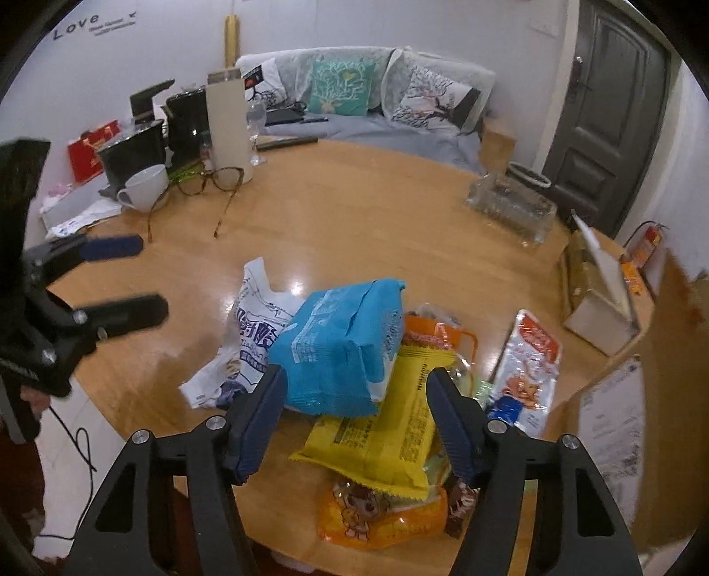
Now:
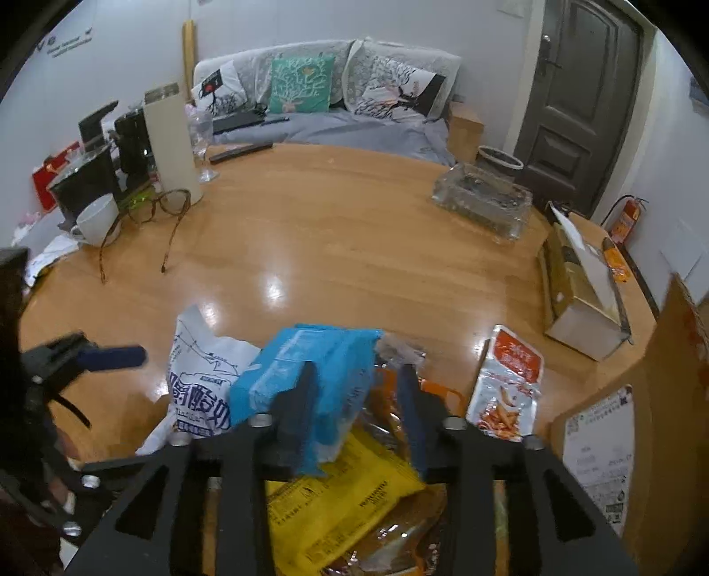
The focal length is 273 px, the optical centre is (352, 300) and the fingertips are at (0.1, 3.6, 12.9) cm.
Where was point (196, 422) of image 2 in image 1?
[257, 357]
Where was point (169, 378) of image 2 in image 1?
[236, 312]
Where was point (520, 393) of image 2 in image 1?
[540, 369]
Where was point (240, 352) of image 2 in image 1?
[295, 305]
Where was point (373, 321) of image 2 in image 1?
[412, 294]
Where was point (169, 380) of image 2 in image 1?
[237, 314]
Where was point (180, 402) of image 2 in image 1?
[247, 334]
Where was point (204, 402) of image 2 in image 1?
[267, 339]
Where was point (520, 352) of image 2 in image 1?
[540, 335]
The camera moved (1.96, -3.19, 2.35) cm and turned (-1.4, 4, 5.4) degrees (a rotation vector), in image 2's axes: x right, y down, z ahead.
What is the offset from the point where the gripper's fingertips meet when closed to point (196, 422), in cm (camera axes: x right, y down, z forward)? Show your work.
Match in image 1: (257, 357)
Lens distortion: too large to triangulate
Estimated depth ≈ 12.2 cm
Right of the camera ≈ -8.6 cm
Down from the camera ≈ 6.7 cm
Offset = (right, down, depth) - fingertips = (-8.6, 6.7, 12.2) - (0.1, 3.6, 12.9) = (-8.7, 3.1, -0.7) cm
Would closing now pinch that exact spot? no
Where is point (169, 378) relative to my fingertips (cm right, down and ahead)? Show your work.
Match in image 1: (236, 312)
Lens distortion: too large to triangulate
Estimated depth ≈ 12.8 cm
Right of the camera ≈ -10.7 cm
Down from the camera ≈ 4.5 cm
Offset = (right, down, depth) - fingertips = (-10.7, 4.5, 12.8) - (0.1, 3.6, 12.9) = (-10.8, 0.9, -0.1) cm
Would closing now pinch that exact spot? no
